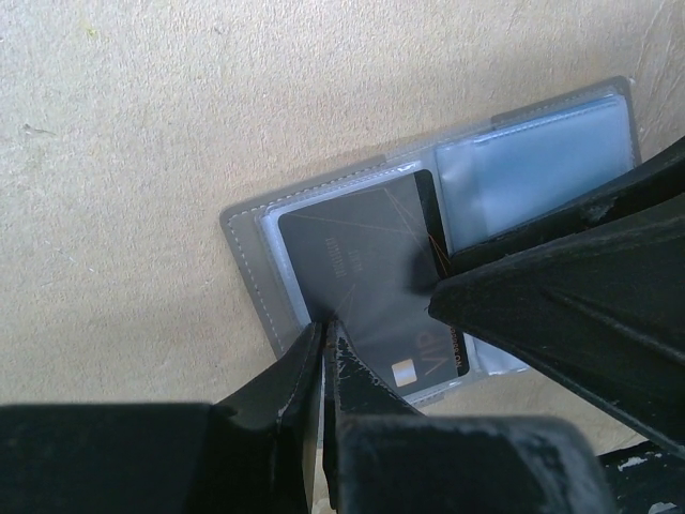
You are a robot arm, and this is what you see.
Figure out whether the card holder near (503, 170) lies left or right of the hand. Right, that's it.
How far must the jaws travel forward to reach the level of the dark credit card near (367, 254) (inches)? Still 0.8 inches.
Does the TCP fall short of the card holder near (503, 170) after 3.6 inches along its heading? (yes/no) no
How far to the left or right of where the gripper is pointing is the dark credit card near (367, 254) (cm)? Roughly 1.5 centimetres right.
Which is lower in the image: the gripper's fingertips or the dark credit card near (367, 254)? The gripper's fingertips are lower in the image.
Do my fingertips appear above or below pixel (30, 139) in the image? The fingertips appear below pixel (30, 139) in the image.
